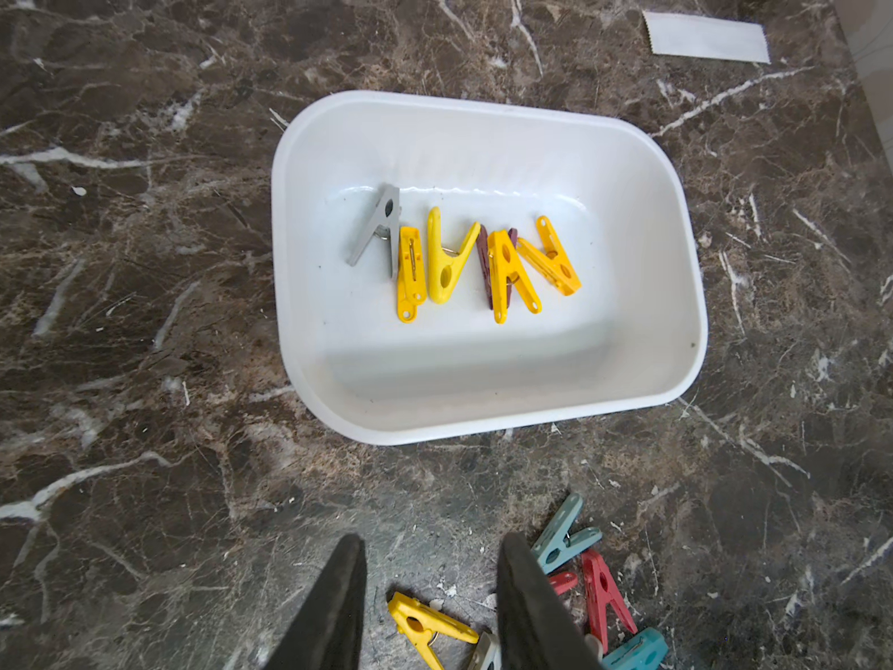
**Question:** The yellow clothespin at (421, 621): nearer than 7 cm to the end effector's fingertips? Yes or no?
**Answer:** no

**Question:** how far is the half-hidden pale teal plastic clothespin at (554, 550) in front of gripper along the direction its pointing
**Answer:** approx. 10.0 cm

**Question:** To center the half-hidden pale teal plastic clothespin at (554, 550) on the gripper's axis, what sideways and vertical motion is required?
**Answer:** right: 8.1 cm, down: 13.6 cm

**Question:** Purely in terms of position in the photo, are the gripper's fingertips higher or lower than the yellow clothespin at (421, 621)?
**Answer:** higher

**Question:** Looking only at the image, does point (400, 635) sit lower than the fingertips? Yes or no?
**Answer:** yes

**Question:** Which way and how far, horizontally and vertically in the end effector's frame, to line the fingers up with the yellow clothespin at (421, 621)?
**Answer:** left: 0.4 cm, down: 14.0 cm

